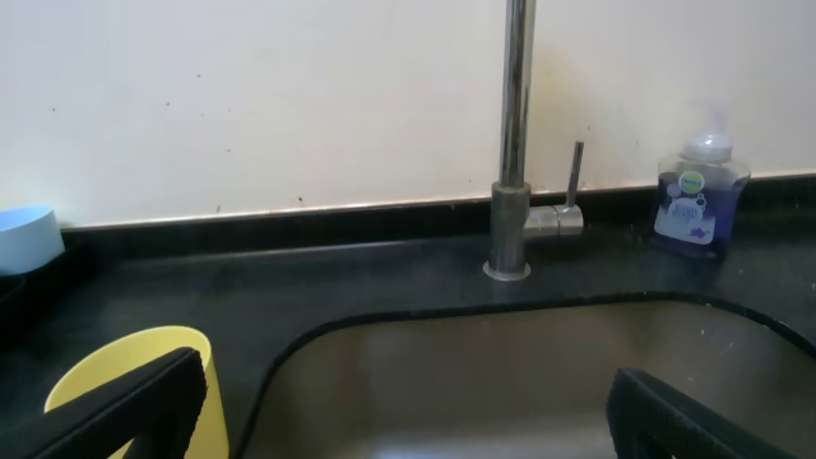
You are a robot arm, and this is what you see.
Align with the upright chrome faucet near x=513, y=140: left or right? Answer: right
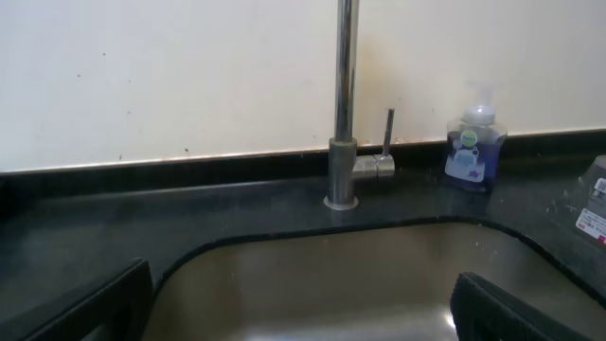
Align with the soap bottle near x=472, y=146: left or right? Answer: right
